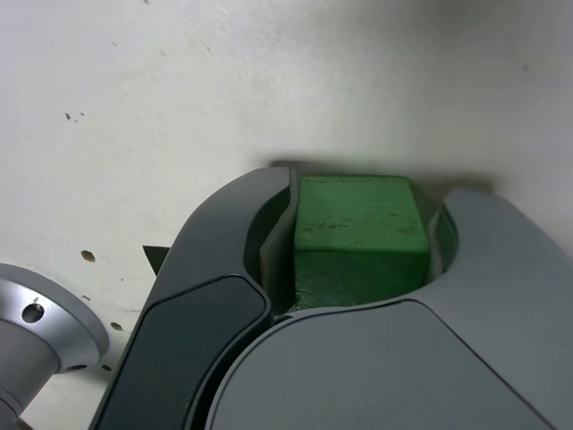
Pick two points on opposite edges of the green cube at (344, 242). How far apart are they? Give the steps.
Real size ≈ 3.7 cm
Edge pixels: (294, 242), (428, 242)
Apparent size = 428 - 294 = 134 px
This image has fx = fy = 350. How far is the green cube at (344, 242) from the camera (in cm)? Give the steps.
Depth = focal length * real size / apparent size = 350 * 3.7 / 134 = 9.7 cm
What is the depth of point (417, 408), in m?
0.049
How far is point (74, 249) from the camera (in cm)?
19.5
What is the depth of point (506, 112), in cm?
10.3
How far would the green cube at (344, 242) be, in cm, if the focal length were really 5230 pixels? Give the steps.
Depth = focal length * real size / apparent size = 5230 * 3.7 / 134 = 144.4 cm
